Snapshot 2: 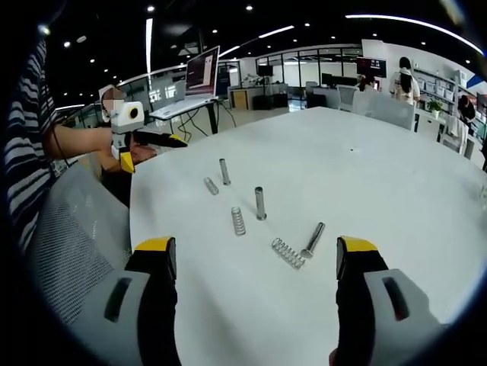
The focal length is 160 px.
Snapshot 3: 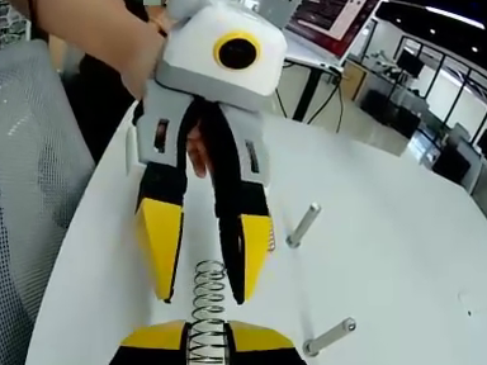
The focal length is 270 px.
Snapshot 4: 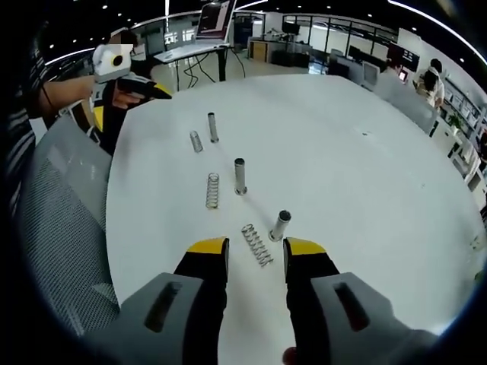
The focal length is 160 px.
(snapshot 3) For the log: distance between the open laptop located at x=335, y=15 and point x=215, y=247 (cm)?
~70 cm.
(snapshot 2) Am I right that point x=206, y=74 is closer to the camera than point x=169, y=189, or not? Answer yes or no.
No.
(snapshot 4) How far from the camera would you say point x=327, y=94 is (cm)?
~55 cm.
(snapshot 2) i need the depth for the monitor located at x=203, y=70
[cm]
~65 cm.
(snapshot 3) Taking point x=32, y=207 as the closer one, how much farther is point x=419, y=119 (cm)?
~389 cm.
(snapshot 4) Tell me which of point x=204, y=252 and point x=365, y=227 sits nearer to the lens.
Point x=204, y=252.
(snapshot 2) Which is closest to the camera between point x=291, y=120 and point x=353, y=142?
Point x=353, y=142.
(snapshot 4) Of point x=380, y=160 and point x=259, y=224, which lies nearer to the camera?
Point x=259, y=224.
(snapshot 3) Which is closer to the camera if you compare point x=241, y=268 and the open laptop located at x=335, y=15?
Point x=241, y=268.
